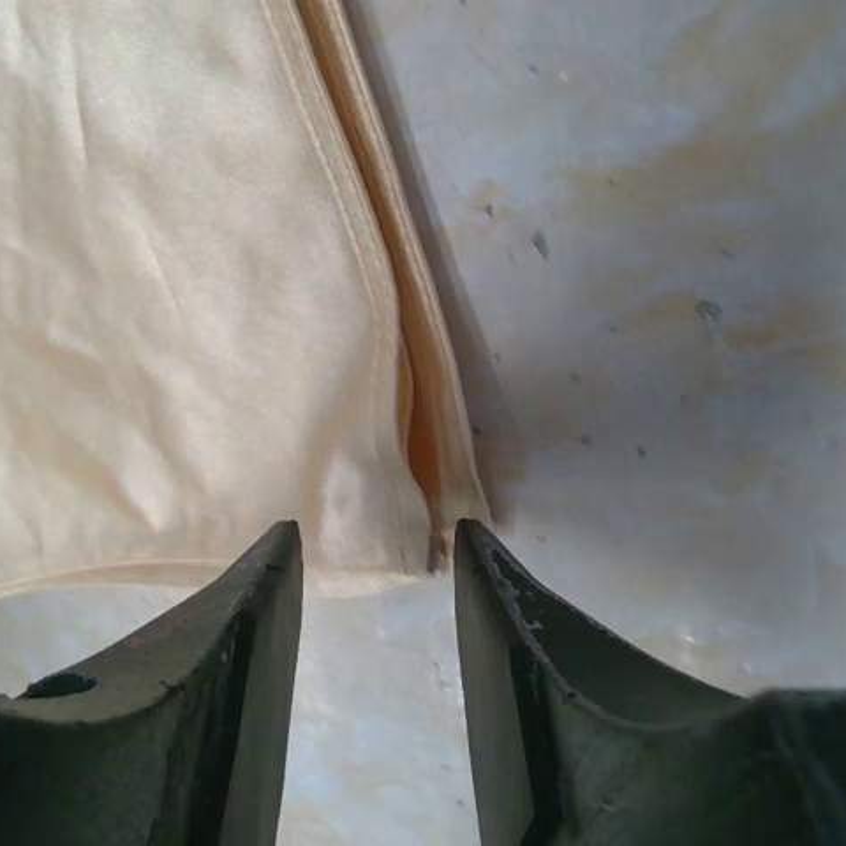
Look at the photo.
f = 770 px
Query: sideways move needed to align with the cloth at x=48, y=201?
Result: It comes to 8.2 centimetres left.
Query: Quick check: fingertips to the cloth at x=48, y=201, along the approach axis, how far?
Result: Approx. 8.2 centimetres.
